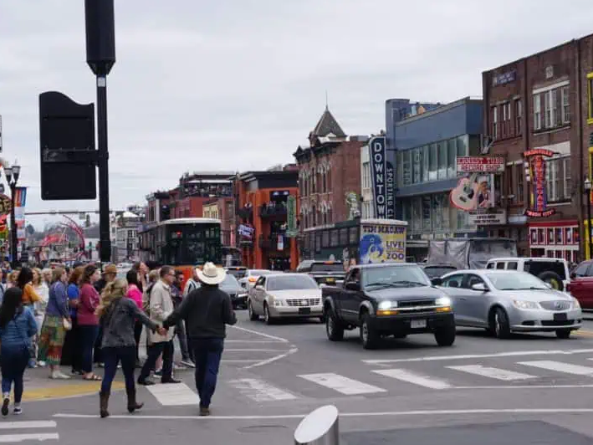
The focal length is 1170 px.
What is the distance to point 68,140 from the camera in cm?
1152

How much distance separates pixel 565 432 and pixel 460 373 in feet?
22.1

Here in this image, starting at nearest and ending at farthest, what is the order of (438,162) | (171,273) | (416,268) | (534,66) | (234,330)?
(171,273), (416,268), (234,330), (534,66), (438,162)

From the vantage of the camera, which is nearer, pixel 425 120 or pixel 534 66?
pixel 534 66

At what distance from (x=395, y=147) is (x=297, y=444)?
69.6 m

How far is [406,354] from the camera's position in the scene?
22685mm

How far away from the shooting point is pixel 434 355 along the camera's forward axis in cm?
2212

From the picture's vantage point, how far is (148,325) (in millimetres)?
14490

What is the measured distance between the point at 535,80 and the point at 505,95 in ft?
10.8

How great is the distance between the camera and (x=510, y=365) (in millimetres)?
19696

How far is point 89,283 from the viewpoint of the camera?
1934 cm

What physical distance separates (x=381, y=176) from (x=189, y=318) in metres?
60.1

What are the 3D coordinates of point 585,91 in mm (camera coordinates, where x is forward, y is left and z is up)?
(51986, -12935, 5871)

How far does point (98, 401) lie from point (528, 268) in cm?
2201

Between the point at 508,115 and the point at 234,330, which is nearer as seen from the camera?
the point at 234,330

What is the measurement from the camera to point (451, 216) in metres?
65.7

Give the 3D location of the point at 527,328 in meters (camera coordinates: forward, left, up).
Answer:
(24.87, -4.95, -2.27)

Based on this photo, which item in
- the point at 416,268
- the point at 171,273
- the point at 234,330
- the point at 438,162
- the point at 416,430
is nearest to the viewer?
the point at 416,430

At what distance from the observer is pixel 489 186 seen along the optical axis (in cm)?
6037

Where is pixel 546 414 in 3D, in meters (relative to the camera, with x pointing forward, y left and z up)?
(13.42, -2.90, -2.22)

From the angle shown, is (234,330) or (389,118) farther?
(389,118)

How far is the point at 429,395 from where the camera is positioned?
15.9 meters

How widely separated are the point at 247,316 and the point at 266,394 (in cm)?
2366
